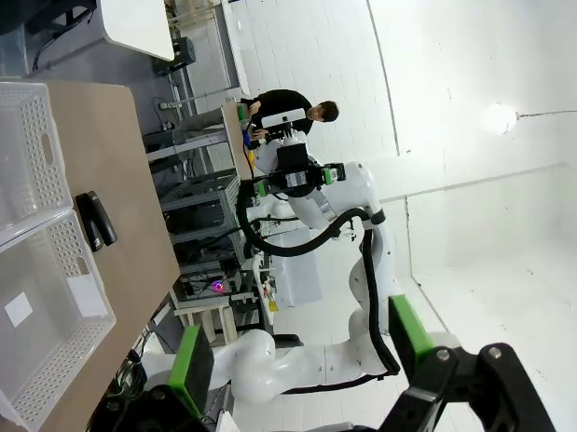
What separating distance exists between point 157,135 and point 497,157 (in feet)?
14.472

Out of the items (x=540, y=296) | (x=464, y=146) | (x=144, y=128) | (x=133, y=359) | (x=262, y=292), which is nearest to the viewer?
(x=133, y=359)

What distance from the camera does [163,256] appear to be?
3.054 ft

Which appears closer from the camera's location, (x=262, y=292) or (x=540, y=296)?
(x=262, y=292)

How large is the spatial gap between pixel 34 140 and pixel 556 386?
148.75 inches

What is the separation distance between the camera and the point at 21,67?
1.185 m

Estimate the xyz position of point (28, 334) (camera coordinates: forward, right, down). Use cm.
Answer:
(37.7, -39.1, 17.7)

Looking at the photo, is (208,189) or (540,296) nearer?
(208,189)

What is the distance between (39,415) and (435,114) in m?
4.745

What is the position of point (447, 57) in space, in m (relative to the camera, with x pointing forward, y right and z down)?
(3.817, 2.120, -2.121)

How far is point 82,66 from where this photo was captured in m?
1.841

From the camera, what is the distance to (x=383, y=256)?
75.2 cm

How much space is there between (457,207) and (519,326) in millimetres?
2008

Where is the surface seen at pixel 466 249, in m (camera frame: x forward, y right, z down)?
(4.716, 2.749, 0.519)

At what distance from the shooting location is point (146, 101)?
9.588 ft

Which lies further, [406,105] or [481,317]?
[406,105]

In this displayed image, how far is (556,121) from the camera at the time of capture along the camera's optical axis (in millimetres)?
3854

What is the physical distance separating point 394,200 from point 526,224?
2337 mm

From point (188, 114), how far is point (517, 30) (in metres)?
4.766

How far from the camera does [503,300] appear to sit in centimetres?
361.7

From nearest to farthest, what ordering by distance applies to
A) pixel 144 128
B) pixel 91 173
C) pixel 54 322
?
pixel 54 322, pixel 91 173, pixel 144 128

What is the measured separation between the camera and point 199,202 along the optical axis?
2.530m

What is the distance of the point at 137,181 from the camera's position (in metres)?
0.849
